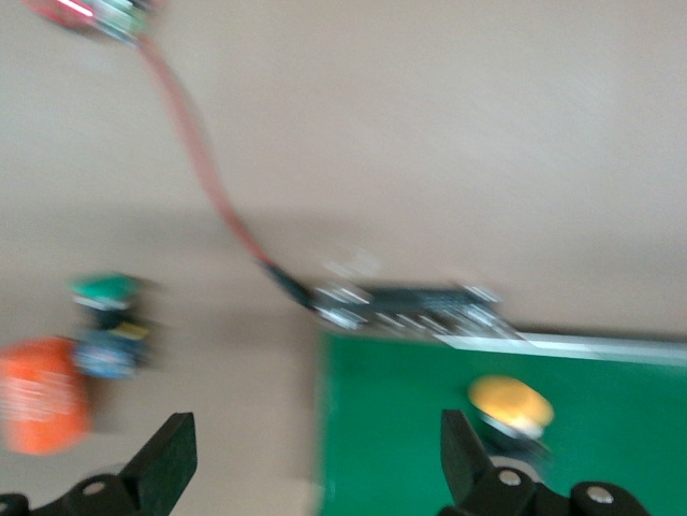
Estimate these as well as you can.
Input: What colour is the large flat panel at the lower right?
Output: The panel is green.
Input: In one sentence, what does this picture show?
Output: A blurry view from a gripper shows its dark jaws over a pale surface, with a flat panel, a capped button, a wire leading to a small electronic part, and a few small items on the left.
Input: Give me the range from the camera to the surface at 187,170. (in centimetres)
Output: 31.9cm.
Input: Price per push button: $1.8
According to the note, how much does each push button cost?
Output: $1.8 each
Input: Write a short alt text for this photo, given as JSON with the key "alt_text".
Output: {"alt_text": "Blurred close-up of a robot gripper's dark jaws near electronic parts and a wire on a pale surface"}
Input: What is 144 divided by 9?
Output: 144 divided by 9 is 16.
